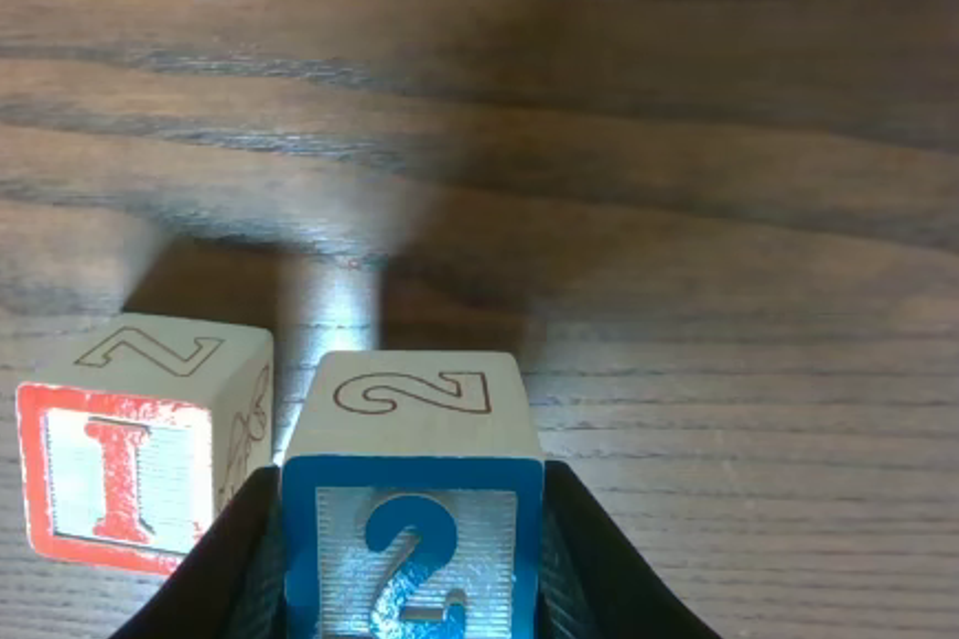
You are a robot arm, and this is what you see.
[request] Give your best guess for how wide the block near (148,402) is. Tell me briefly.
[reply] Probably around 4.0cm.
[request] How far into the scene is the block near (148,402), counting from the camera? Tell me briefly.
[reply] Looks like 10.1cm.
